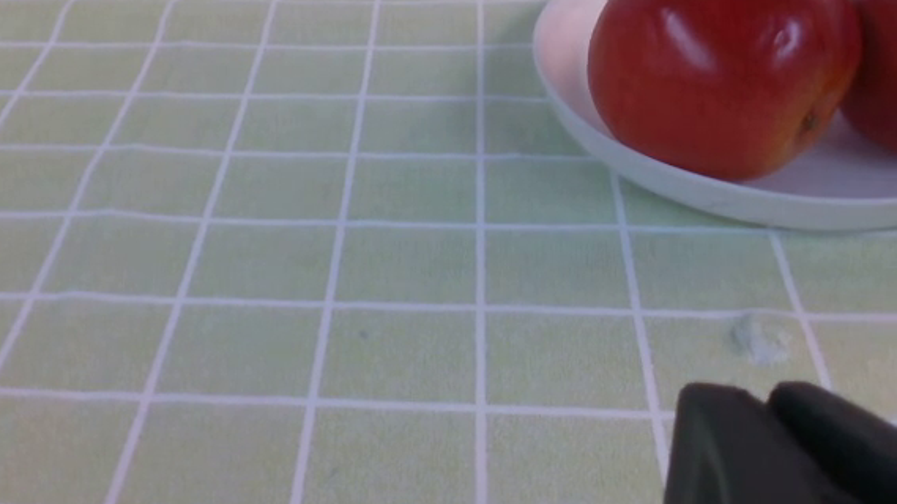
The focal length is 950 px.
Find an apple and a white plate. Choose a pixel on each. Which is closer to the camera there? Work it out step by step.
Apple: at (727, 40), depth ≈ 28.4 cm
White plate: at (839, 186), depth ≈ 32.7 cm
Depths: 28.4 < 32.7
Answer: apple
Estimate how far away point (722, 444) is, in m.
0.094
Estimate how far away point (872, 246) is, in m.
0.309
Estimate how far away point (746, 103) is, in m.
0.289
